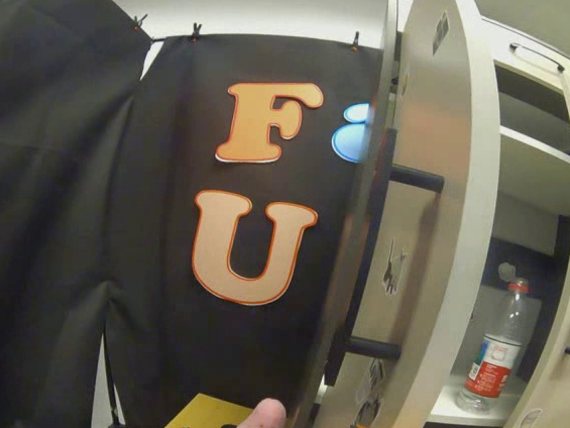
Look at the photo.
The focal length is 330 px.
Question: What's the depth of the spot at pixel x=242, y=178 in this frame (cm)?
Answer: 84.3 centimetres

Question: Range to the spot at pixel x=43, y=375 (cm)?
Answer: 49.1 centimetres

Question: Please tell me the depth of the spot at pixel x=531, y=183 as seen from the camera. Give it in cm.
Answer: 49.7 centimetres

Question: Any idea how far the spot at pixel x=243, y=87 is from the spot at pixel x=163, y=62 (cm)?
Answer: 34.0 centimetres

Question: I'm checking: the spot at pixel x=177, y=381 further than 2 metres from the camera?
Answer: no

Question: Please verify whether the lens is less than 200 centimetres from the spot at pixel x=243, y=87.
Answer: yes

